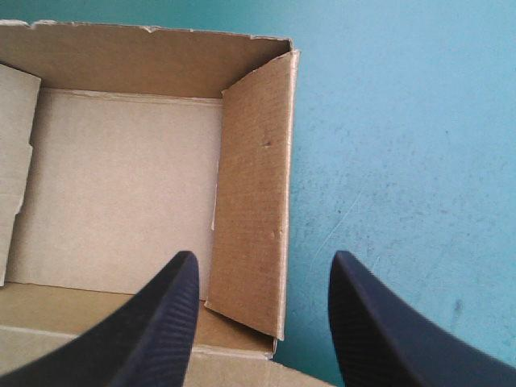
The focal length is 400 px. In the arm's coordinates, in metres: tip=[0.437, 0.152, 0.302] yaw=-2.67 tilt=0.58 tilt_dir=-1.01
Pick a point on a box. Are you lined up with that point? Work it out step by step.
Box: at (155, 156)
Going straight down, the gripper lands at: (271, 269)
Error right in the picture ≈ -0.095 m
Error up in the picture ≈ 0.087 m
Picture right, in the arm's axes = (cos(yaw), sin(yaw)) = (cos(-2.67), sin(-2.67)) = (-0.891, -0.454)
Picture up, in the arm's axes = (-sin(yaw), cos(yaw)) = (0.454, -0.891)
Move = error right × picture right + error up × picture up = -0.095 × (-0.891, -0.454) + 0.087 × (0.454, -0.891) = (0.124, -0.034) m
Goal = tip + move = (0.437, 0.152) + (0.124, -0.034) = (0.561, 0.118) m
Distance to move = √(0.124² + (-0.034)²) = 0.129 m
Lined up (within 0.02 m)? 0.129 ≥ 0.02, so no
